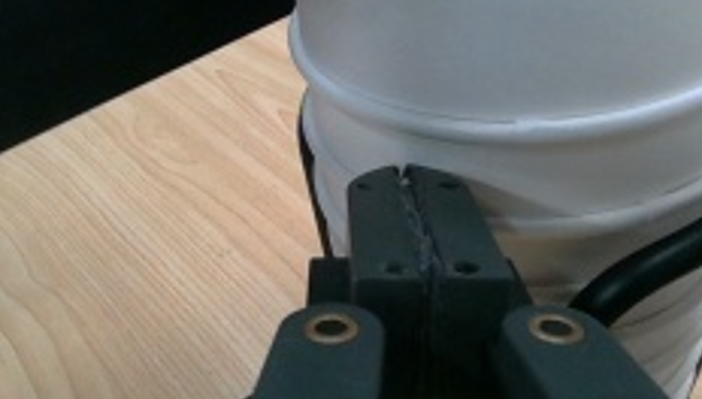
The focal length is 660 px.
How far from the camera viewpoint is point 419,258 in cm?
7.8

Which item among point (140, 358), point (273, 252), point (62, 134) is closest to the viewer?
point (140, 358)

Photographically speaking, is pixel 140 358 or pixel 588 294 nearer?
pixel 588 294

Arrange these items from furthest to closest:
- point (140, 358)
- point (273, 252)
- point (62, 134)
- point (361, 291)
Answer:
1. point (62, 134)
2. point (273, 252)
3. point (140, 358)
4. point (361, 291)

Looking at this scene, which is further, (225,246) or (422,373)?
(225,246)

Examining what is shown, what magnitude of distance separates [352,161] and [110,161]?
301mm

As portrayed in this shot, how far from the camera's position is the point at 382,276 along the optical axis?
7.5cm

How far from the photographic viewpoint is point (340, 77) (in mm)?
92

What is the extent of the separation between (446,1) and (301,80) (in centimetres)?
33.6

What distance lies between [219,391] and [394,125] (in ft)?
0.601

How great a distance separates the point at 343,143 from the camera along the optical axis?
0.323 ft

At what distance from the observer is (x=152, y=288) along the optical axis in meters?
0.288

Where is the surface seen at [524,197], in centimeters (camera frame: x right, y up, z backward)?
(2.3, 0.0, -8.7)

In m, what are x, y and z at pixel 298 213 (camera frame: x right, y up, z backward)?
(-0.025, -0.006, -0.314)

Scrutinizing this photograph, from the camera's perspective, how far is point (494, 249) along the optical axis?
0.256 feet

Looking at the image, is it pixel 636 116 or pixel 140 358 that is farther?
pixel 140 358

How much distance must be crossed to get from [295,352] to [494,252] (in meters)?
0.027

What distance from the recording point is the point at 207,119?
1.268 ft

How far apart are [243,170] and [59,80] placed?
2.917 ft

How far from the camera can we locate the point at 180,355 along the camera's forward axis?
0.259 m

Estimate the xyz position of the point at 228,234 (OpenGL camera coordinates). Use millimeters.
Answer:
(-57, -16, -309)

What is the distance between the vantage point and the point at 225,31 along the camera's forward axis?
1.205 m
